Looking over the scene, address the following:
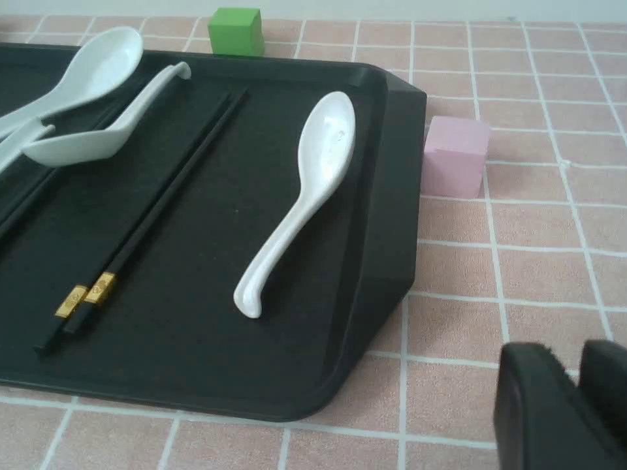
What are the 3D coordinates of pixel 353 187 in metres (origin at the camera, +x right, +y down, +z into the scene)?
(0.025, -0.030, 0.374)

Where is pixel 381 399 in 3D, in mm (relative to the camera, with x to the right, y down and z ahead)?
(30, 74, 266)

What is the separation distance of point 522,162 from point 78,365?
0.951ft

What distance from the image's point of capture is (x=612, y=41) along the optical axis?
1.632 feet

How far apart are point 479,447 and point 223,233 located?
0.18 metres

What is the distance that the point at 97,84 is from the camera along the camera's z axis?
454 mm

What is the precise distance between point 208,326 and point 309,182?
11.3 centimetres

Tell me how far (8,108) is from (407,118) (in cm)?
30.1

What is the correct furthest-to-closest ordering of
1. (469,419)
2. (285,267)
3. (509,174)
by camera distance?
(509,174) > (285,267) > (469,419)

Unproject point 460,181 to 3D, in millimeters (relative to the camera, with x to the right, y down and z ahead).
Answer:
(88, -33, 357)

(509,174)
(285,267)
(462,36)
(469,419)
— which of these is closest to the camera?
(469,419)

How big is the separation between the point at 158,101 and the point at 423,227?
0.773 ft

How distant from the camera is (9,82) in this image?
0.48 m

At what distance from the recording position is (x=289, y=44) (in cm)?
52.7

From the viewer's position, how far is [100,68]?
46.0cm

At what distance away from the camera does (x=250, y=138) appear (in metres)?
0.42

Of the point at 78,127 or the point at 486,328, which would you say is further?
the point at 78,127

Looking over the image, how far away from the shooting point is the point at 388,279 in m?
0.28

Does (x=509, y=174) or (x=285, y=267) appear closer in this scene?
(x=285, y=267)

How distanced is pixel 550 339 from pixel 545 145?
0.16 m

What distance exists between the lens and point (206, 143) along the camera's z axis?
41.4cm

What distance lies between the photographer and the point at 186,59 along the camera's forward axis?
18.86 inches

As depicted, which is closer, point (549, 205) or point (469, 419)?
point (469, 419)
